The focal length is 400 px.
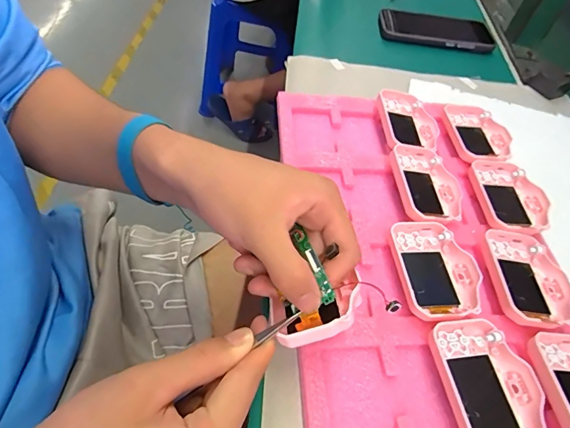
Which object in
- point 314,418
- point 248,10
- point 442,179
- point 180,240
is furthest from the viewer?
point 248,10

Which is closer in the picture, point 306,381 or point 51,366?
point 306,381

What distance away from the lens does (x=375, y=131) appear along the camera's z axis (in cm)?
43.4

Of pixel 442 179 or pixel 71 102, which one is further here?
pixel 442 179

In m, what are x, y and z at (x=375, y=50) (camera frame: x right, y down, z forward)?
(0.141, -0.252, 0.624)

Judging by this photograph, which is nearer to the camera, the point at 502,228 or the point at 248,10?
the point at 502,228

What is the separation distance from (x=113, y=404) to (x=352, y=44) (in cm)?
59.7

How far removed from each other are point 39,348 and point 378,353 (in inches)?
10.87

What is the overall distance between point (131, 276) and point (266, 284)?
0.243m

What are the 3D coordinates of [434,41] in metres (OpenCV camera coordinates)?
(0.212, -0.245, 0.571)

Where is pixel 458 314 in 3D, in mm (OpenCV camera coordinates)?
(124, 72, 288)

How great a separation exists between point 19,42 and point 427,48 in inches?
19.95

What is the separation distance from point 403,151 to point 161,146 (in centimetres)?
23.3

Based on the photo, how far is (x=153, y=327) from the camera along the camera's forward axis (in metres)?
0.437

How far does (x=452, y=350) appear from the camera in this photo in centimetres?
28.0

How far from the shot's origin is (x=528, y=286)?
32.9cm

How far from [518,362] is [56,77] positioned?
0.435 metres

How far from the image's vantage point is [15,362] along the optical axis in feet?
1.059

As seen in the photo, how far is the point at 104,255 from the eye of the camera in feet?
1.467

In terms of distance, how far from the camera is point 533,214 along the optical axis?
0.373 meters

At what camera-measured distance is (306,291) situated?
0.235 metres

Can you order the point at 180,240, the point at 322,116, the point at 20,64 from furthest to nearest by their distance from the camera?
the point at 180,240
the point at 322,116
the point at 20,64

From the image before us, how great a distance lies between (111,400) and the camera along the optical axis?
19.2cm
